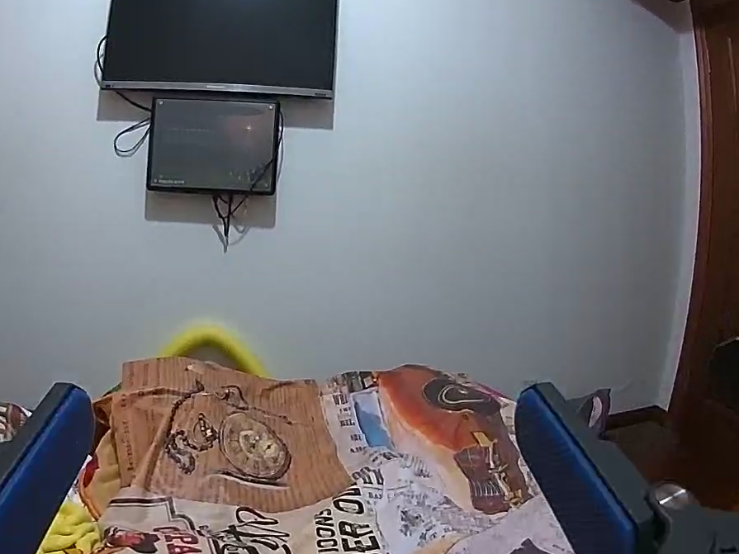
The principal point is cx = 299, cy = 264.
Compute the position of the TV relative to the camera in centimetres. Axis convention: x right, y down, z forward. (-26.9, -67.0, 148.4)
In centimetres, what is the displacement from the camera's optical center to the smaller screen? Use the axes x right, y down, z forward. (-27.3, -30.5, 151.2)
